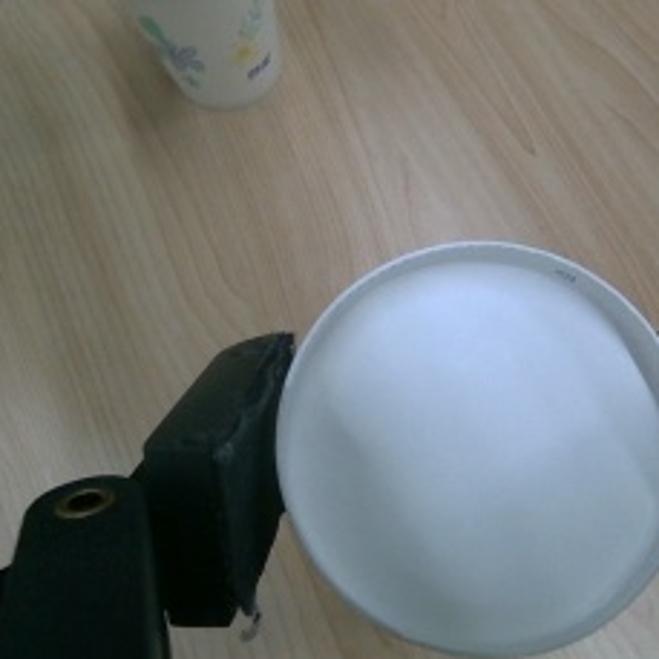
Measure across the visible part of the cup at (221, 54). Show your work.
True size ≈ 5.1 cm
Edge pixels: (159, 54), (277, 54)
Size in the image = 277 - 159 = 118 px
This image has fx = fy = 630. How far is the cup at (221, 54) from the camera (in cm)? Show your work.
Depth = focal length * true size / size in the image = 630 * 5.1 / 118 = 27.2 cm
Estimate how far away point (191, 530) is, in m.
0.070
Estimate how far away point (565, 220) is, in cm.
28.6
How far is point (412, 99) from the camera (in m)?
0.305
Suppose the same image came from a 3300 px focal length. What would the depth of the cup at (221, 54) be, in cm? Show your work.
Depth = focal length * true size / size in the image = 3300 * 5.1 / 118 = 142.6 cm
